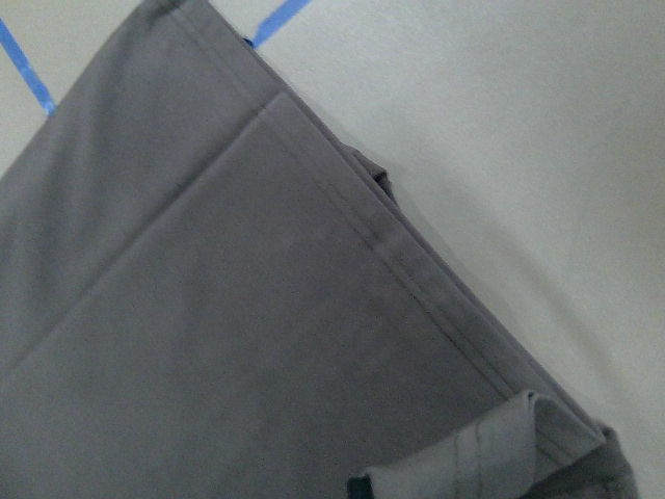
Operator: Report the point-to-point distance between pixel <403, 38> and pixel <486, 181>. Use meters.
Robot: 0.088
Operator: How far into the scene is pixel <138, 186>, counting from the camera in meters?
Robot: 0.289
Operator: Is pixel <486, 181> further back in the scene than pixel <121, 131>?
Robot: Nope
Operator: Distance, pixel <362, 104> to pixel <275, 261> in meters?
Robot: 0.098
Operator: How far away from the viewer does pixel <275, 261> sit in meters?
Robot: 0.267
Operator: Where along the depth axis is pixel <403, 38>, counting from the camera in meters?
Robot: 0.257
Operator: Straight-line distance, pixel <138, 186> to pixel <265, 81> in meters?
Robot: 0.099
